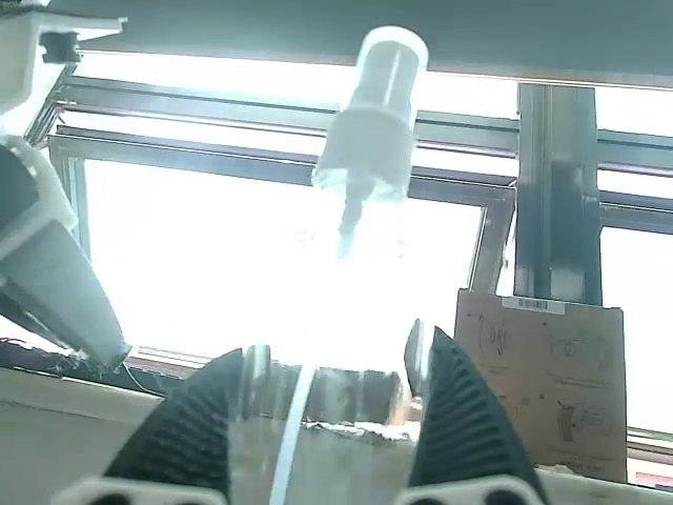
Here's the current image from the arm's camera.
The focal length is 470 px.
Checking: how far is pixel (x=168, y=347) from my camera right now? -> 1082 mm
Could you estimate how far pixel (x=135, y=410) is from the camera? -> 473 mm
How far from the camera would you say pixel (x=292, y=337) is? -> 103 mm
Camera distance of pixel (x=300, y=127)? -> 864 mm
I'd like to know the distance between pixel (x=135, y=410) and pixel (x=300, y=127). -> 563 mm
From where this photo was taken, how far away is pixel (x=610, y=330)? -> 533 mm
